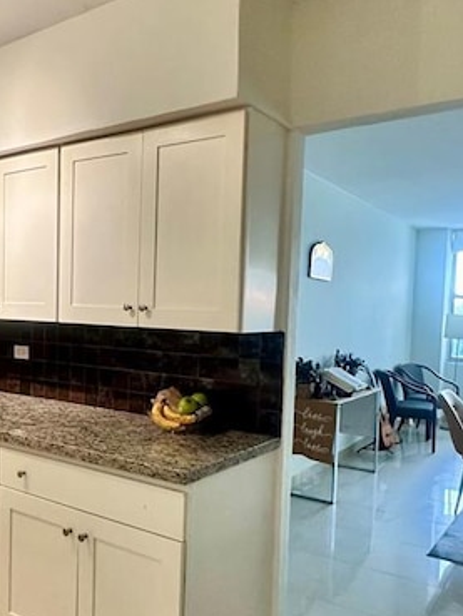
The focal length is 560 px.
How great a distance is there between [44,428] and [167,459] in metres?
0.69

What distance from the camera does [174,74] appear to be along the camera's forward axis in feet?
7.01

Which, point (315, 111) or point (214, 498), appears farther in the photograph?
point (315, 111)

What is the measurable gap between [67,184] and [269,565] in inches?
74.7

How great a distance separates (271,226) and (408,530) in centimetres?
271

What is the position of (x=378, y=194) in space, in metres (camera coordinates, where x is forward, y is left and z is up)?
(5.89, -1.44, 1.11)

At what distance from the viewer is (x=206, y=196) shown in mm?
2162

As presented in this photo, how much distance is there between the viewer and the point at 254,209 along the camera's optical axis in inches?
84.6

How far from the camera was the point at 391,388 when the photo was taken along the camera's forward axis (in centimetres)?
654

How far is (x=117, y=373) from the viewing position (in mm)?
2787

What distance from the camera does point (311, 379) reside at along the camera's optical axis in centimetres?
464

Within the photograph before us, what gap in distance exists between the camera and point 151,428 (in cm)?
239

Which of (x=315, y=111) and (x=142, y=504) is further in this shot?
(x=315, y=111)

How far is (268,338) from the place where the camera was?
2.37m

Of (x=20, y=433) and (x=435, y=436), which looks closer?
(x=20, y=433)

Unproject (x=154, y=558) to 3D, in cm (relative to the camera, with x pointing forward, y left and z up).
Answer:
(182, 27, -85)

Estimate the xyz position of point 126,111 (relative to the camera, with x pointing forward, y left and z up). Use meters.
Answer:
(2.26, 0.43, 0.77)

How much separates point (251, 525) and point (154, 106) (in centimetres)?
167

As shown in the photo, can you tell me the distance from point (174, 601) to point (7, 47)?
2.57 metres

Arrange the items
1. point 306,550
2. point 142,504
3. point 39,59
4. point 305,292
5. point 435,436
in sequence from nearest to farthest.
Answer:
point 142,504, point 39,59, point 306,550, point 305,292, point 435,436

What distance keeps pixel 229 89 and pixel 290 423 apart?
4.39 feet

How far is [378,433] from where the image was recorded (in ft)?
18.4

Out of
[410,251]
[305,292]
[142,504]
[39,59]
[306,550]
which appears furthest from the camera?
[410,251]
